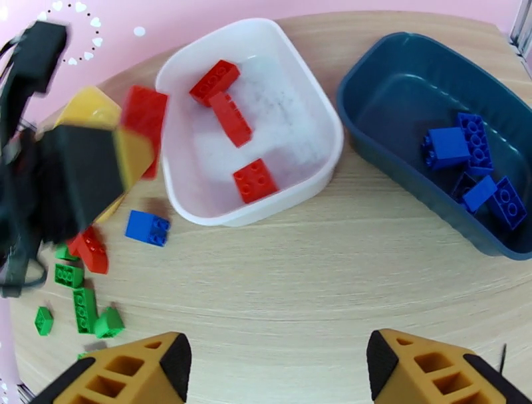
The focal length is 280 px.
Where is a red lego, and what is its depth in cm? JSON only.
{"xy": [255, 184], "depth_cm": 25.0}
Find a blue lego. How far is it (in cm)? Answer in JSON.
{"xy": [146, 228], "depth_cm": 27.9}
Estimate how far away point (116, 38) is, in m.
0.356
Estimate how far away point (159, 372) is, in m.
0.065
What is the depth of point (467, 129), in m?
0.227
